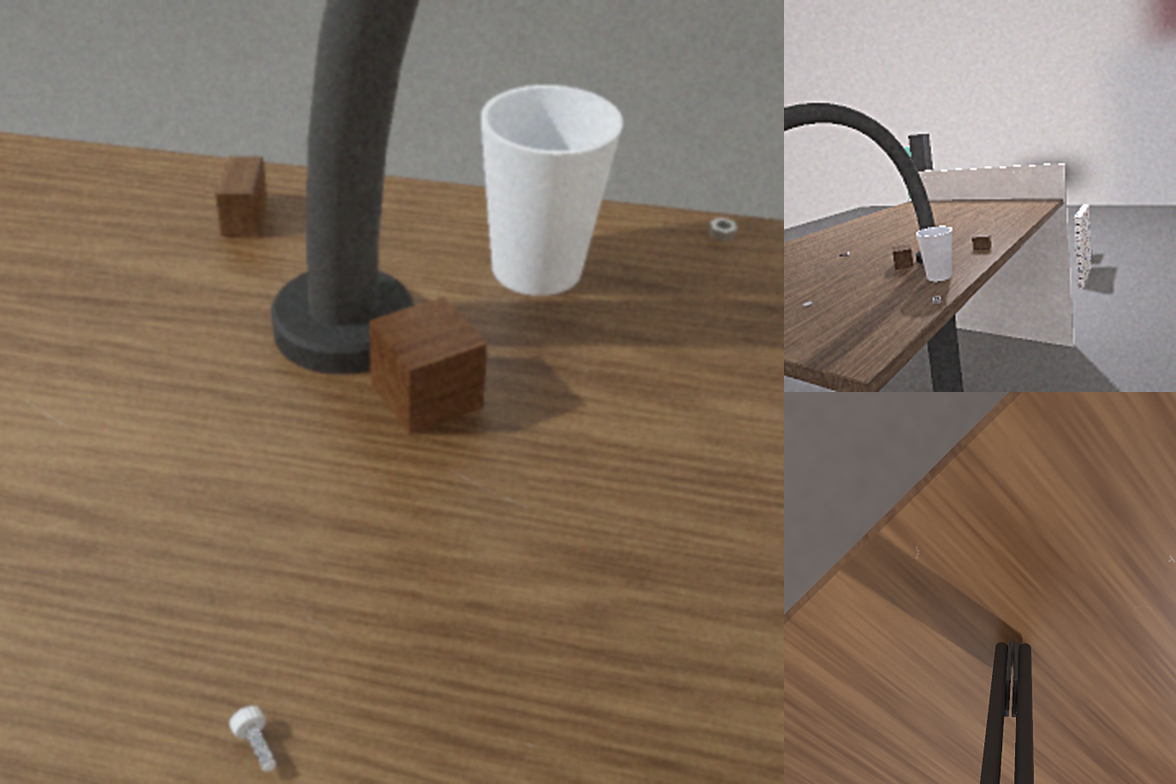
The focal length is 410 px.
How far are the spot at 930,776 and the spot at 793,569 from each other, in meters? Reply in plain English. Taking depth into account, the spot at 930,776 and the spot at 793,569 are 0.962 m apart.
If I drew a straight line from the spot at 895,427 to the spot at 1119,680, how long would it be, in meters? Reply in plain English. The real-world distance between the spot at 895,427 and the spot at 1119,680 is approximately 0.831 m.
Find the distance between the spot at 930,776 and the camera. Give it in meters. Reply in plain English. By my estimate, the spot at 930,776 is 0.153 m from the camera.
